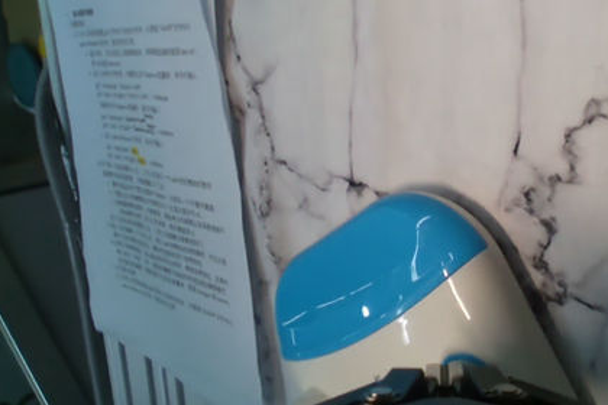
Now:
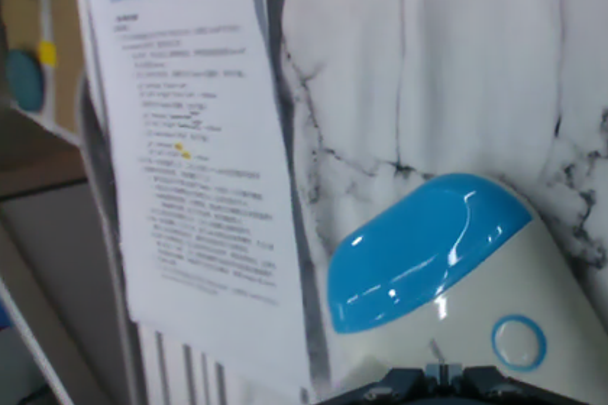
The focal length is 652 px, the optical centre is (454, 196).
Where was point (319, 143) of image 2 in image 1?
[270, 153]
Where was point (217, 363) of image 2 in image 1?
[177, 379]
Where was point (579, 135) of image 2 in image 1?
[540, 156]
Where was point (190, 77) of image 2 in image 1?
[143, 77]
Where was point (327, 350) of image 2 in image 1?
[281, 374]
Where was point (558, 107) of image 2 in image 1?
[517, 125]
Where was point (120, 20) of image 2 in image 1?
[77, 15]
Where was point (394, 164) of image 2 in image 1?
[347, 179]
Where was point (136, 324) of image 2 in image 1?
[102, 334]
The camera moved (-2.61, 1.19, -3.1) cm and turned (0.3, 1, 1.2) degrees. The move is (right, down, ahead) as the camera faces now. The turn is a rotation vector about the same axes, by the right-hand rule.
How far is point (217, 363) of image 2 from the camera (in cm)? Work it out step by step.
Match in image 1: (177, 379)
Lens distortion: small
Without the rotation = (177, 379) rotated by (-0.3, -1, -1.2) degrees = (167, 390)
Parallax in x = 167 − 217 = -50 px
Pixels from centre = 167 − 454 = -287 px
Depth = (focal length × move right − pixels from centre × move ahead) / parallax = (652 × (-2.61) − (-287) × (-3.1)) / (-50) = (-1701.72 − 889.7) / (-50) = -2591.42 / (-50) = 51.8 cm
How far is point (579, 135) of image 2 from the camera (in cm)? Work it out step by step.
Match in image 1: (540, 156)
Lens distortion: small
Without the rotation = (540, 156) rotated by (-0.3, -1, -1.2) degrees = (528, 158)
Parallax in x = 528 − 579 = -51 px
Pixels from centre = 528 − 454 = 74 px
Depth = (focal length × move right − pixels from centre × move ahead) / parallax = (652 × (-2.61) − 74 × (-3.1)) / (-51) = (-1701.72 − (-229.4)) / (-51) = -1472.32 / (-51) = 28.9 cm
